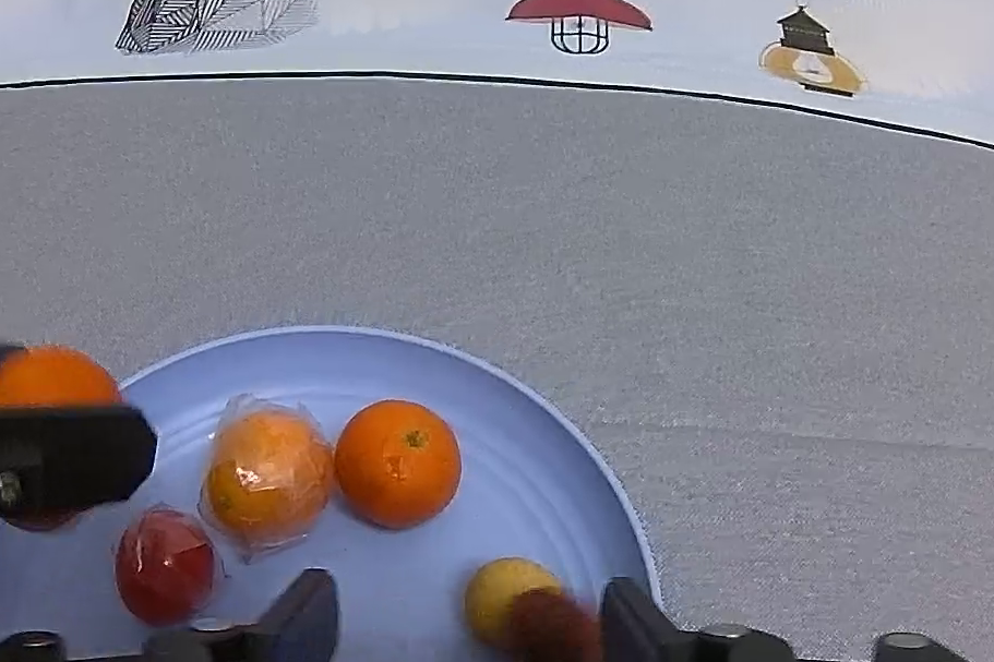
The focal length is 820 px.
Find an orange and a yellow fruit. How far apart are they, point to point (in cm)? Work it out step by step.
Orange: at (396, 459), depth ≈ 23.2 cm
Yellow fruit: at (505, 577), depth ≈ 22.1 cm
Difference in the image plane ≈ 4.4 cm
Depth difference = 23.2 − 22.1 = 1.1 cm
Distance = √(difference in the image plane² + depth difference²) = √(4.4² + 1.1²) = 4.5 cm
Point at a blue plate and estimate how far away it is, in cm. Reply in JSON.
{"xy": [541, 498], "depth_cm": 25.0}
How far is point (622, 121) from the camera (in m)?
0.381
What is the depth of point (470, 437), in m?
0.261
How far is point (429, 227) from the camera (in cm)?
33.6
